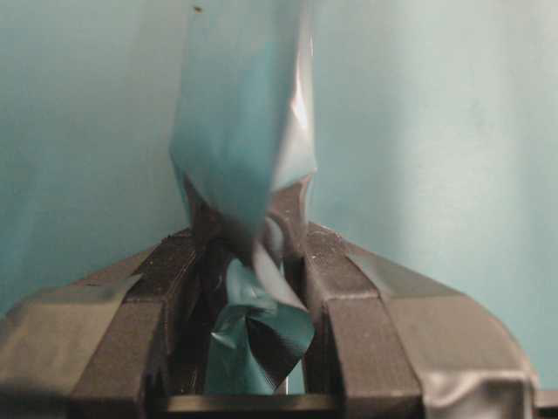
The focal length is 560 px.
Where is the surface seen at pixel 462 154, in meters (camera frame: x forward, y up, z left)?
(0.170, 0.016, -0.059)

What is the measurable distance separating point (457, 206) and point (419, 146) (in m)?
0.02

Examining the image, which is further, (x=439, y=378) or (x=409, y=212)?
(x=409, y=212)

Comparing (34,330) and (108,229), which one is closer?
(34,330)

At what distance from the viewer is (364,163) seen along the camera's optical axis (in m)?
0.17

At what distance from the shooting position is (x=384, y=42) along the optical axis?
0.580 feet

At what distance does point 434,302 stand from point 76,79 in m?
0.12

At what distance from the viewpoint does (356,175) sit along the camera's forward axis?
166 millimetres

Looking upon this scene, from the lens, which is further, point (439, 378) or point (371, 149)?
point (371, 149)

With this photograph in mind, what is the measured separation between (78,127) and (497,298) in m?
0.13

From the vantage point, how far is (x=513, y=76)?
17.9 cm

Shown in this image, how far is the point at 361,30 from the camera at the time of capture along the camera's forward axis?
0.579ft

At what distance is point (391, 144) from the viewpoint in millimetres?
169

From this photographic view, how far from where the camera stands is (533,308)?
6.24 inches

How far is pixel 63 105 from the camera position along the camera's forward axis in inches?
6.23

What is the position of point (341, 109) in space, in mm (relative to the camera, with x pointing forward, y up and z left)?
(170, 30, -22)

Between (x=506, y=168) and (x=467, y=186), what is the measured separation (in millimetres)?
15

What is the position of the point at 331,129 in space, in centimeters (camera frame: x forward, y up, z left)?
(16.8, 2.3, -1.9)

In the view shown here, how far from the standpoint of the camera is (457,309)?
0.08 metres

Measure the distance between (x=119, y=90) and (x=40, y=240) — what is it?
49 millimetres
